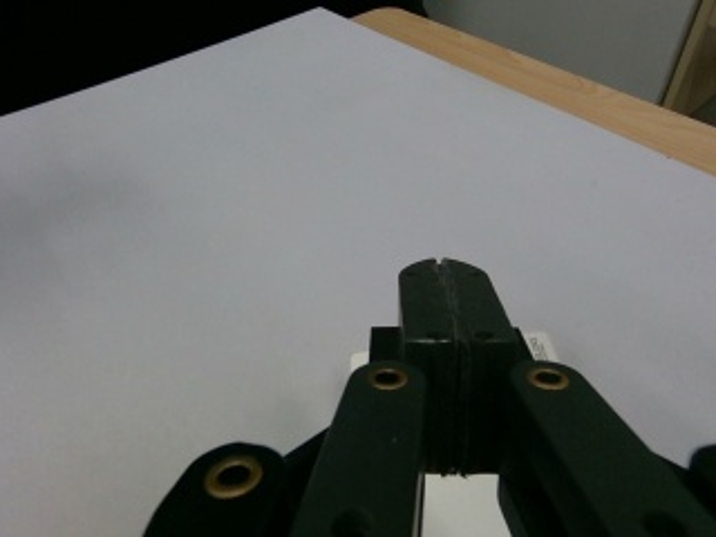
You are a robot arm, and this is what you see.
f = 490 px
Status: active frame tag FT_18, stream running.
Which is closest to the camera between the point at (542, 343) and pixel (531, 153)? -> the point at (542, 343)
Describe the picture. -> A black gripper with its jaws closed is held above a large pale surface, with a wooden edge and a grey panel in the background.
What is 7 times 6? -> 7 times 6 is 42.
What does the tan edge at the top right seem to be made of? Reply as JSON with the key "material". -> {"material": "wood"}
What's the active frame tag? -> It's FT_18.
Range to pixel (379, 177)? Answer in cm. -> 32.3cm
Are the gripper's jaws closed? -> Yes, the jaws are pressed together.
